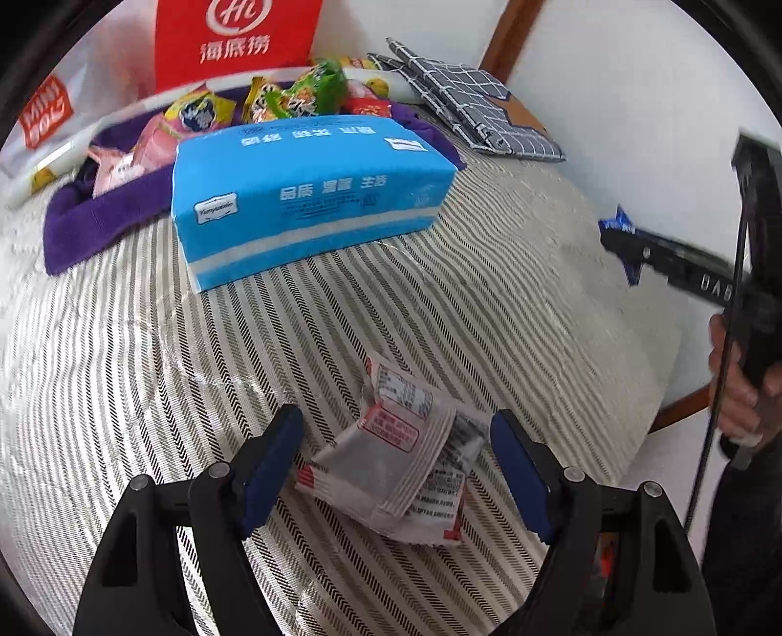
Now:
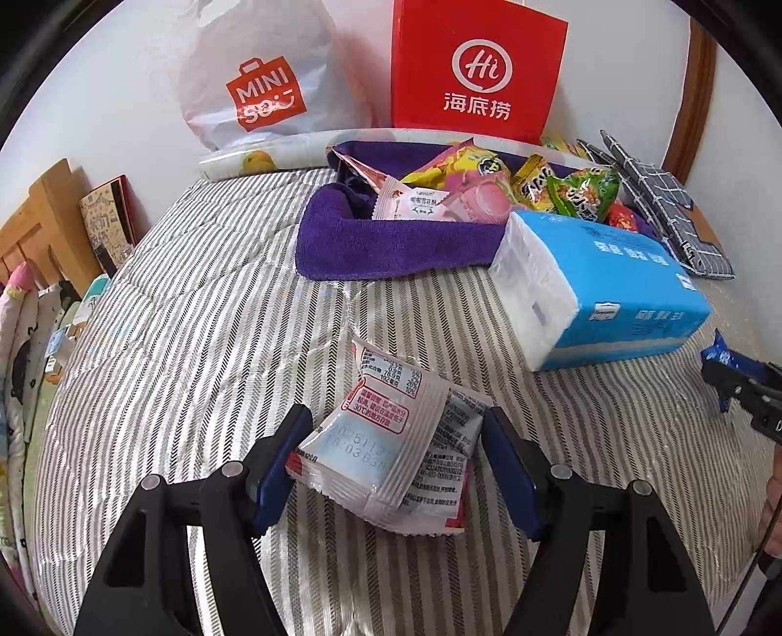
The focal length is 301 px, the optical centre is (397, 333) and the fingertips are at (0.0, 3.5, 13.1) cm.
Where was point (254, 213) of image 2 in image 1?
[35, 228]
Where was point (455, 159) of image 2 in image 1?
[166, 114]
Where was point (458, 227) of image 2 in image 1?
[137, 182]
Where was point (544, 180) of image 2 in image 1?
[265, 98]
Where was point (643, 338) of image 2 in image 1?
[334, 220]
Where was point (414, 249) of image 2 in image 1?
[109, 217]
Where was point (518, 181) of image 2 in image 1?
[248, 108]
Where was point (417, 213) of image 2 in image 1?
[121, 181]
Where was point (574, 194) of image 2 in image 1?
[293, 100]
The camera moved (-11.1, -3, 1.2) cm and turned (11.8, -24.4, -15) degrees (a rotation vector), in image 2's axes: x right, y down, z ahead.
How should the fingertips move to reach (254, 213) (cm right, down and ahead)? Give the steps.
In image 1: (35, 228)
Lens distortion: too large to triangulate
Depth ≈ 25.6 cm
Right of the camera ≈ -14.2 cm
Down from the camera ≈ -11.8 cm
Offset = (right, down, depth) - fingertips = (-14.2, -11.8, 25.6) - (0.0, 3.5, 13.1) = (-14.2, -15.3, 12.5) cm
Is that point where the fingertips would close? no
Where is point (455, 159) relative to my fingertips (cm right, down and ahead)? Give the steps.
In image 1: (166, 114)
Lens distortion: too large to triangulate
Depth ≈ 22.3 cm
Right of the camera ≈ 4.9 cm
Down from the camera ≈ -14.8 cm
Offset = (right, down, depth) - fingertips = (4.9, -14.8, 22.3) - (0.0, 3.5, 13.1) = (4.9, -18.3, 9.2) cm
Is that point where the fingertips would close? no
